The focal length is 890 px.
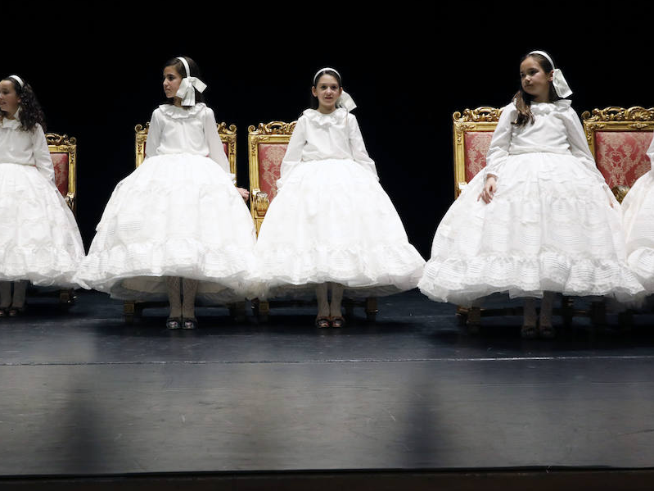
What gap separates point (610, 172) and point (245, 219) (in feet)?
7.09

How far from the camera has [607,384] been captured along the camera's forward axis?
118 inches

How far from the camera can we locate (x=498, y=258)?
3.92 meters

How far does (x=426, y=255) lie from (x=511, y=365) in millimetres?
3152

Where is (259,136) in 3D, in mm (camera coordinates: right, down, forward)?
(-420, -681, 5513)

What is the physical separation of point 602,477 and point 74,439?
125cm

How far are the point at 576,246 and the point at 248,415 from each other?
6.44 feet

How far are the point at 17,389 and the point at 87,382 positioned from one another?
24 cm

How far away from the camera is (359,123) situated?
249 inches

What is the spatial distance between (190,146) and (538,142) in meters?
1.83

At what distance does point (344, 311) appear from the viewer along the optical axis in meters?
5.15

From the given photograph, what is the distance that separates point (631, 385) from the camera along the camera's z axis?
296 centimetres

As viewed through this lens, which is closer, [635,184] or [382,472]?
[382,472]

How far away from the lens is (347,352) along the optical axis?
147 inches

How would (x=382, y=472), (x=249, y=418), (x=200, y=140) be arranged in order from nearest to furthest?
1. (x=382, y=472)
2. (x=249, y=418)
3. (x=200, y=140)

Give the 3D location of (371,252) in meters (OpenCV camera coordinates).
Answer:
(0.22, 0.03, 4.40)

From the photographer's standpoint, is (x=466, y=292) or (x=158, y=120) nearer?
(x=466, y=292)

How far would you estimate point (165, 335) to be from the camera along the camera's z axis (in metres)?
4.27

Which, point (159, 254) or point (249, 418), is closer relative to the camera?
point (249, 418)

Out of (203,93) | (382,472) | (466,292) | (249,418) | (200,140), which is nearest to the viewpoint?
(382,472)

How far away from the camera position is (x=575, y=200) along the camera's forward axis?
3.98 meters

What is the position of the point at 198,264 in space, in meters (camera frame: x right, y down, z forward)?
(-0.62, 0.09, 4.25)

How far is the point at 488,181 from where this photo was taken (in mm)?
4145
